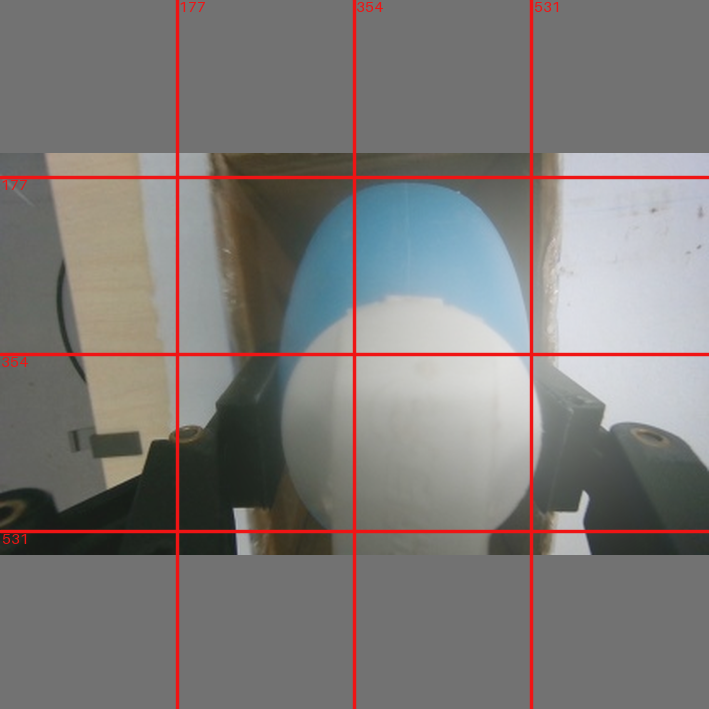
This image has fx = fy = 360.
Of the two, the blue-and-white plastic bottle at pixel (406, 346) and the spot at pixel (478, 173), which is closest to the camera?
The blue-and-white plastic bottle at pixel (406, 346) is closer.
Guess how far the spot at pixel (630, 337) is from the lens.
It's roughly 25.9 centimeters from the lens.
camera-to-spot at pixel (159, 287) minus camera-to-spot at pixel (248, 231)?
That's about 15.6 centimeters.
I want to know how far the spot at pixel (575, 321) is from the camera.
Roughly 26.0 centimeters from the viewpoint.
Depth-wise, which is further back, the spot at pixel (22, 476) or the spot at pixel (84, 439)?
The more distant is the spot at pixel (22, 476).
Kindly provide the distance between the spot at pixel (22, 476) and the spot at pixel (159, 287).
120.8 centimeters or so.
